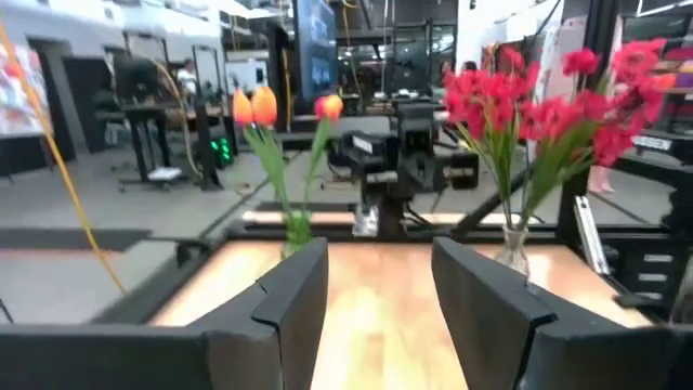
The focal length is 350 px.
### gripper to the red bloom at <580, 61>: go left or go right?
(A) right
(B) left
(A) right

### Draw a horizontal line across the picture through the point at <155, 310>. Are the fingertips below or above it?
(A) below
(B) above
(B) above

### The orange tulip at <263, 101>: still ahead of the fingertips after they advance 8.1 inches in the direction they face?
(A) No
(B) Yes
(B) Yes

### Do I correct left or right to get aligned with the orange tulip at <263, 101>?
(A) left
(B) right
(A) left

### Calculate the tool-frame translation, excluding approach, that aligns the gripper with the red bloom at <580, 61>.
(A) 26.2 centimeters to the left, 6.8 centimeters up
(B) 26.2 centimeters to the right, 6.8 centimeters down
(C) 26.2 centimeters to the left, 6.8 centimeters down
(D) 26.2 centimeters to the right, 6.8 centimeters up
(D) 26.2 centimeters to the right, 6.8 centimeters up

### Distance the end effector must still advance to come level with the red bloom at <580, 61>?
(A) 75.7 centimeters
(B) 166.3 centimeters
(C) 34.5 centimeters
(C) 34.5 centimeters

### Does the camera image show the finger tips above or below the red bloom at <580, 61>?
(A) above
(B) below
(B) below

